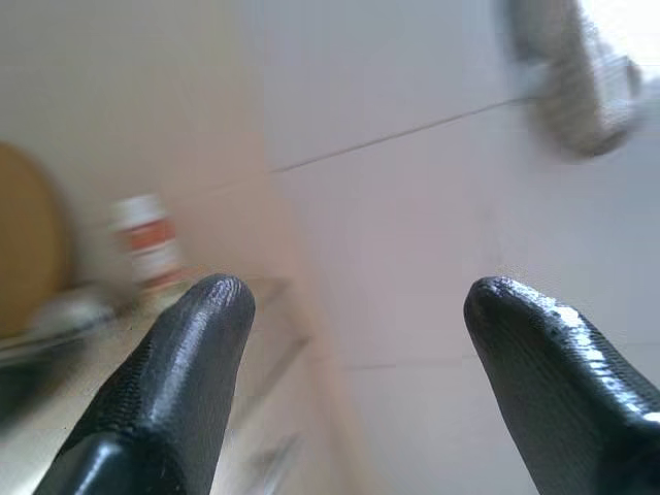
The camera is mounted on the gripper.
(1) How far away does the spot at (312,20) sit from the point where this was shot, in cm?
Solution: 45.3 centimeters
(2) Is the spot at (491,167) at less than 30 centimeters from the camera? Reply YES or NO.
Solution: NO
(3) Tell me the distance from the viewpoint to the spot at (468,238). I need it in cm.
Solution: 45.4 centimeters
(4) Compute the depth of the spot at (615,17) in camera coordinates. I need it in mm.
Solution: 353 millimeters
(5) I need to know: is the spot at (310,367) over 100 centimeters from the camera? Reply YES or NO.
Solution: NO
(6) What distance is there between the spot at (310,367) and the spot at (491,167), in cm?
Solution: 28.5 centimeters
